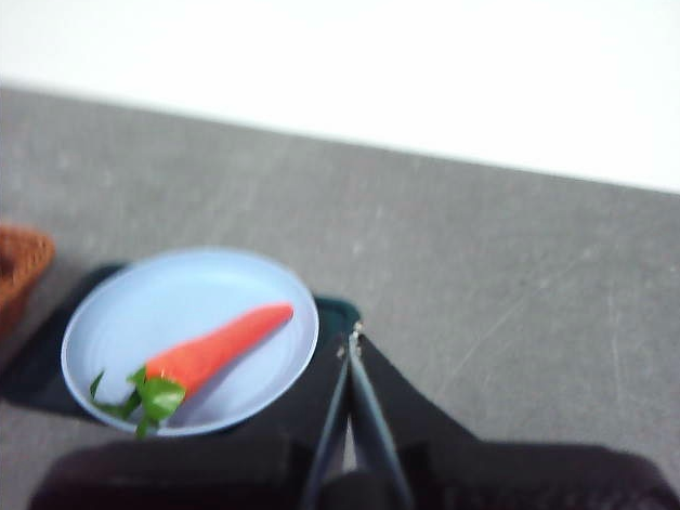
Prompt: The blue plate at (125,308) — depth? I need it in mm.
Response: Approximately 427 mm

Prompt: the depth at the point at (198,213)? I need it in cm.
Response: Approximately 58 cm

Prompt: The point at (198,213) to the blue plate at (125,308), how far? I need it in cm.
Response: Approximately 18 cm

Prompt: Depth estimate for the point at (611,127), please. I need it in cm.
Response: Approximately 70 cm

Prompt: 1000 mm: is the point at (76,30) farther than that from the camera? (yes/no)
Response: No

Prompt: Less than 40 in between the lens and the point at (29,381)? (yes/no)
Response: Yes

